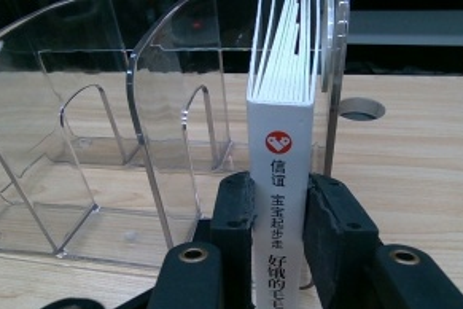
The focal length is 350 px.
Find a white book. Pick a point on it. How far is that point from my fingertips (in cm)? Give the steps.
Where the fingertips would meet: pixel (278, 211), depth: about 11.2 cm
White book: pixel (282, 113), depth: about 8.0 cm
Ahead = object depth - fingertip depth = 8.0 - 11.2 = -3.2 cm
Right of the fingertips: about -0.2 cm
Down from the fingertips: about -2.4 cm
Total distance = sqrt(ahead^2 + right^2 + down^2) = sqrt((-3.2)^2 + (-0.2)^2 + (-2.4)^2) = 4.0 cm
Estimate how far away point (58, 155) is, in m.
0.208
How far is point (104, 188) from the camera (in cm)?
27.6
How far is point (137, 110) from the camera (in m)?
0.140
